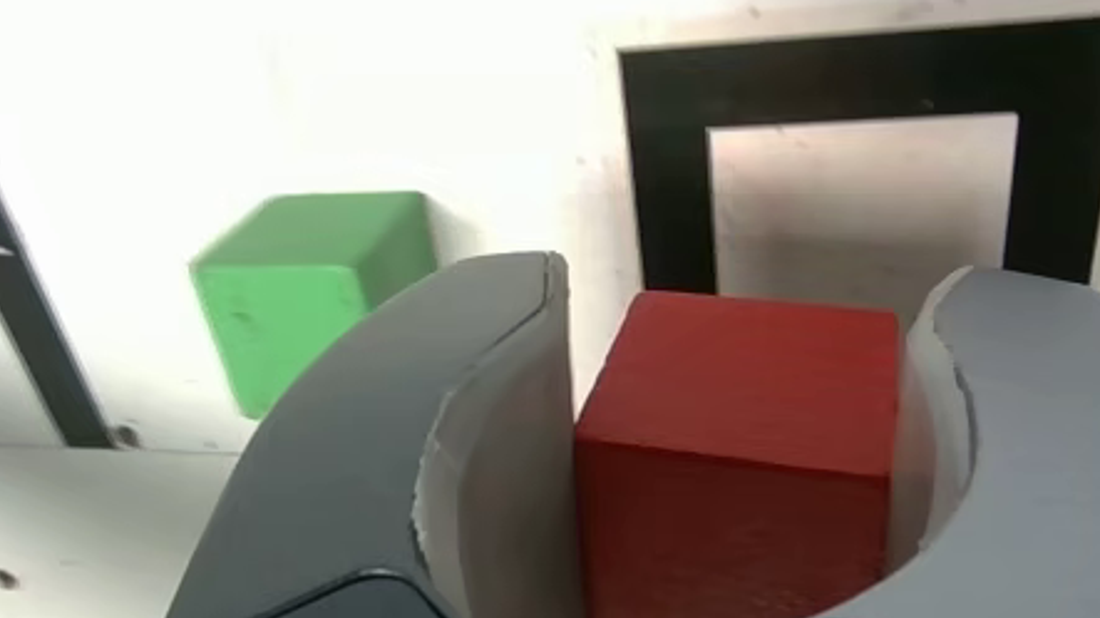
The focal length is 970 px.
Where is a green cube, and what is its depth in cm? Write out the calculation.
Location: (309, 264)
Opposite edges: (216, 347), (398, 192)
Size in the image = √((398 - 216)² + (347 - 192)²) = 239 px
True size ≈ 5.4 cm
Distance = focal length · true size / size in the image = 970 · 5.4 / 239 = 21.9 cm
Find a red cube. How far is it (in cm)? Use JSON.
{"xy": [756, 552], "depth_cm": 12.1}
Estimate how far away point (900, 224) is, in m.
0.210
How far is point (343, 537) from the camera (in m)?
0.078
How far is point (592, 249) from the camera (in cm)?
22.8
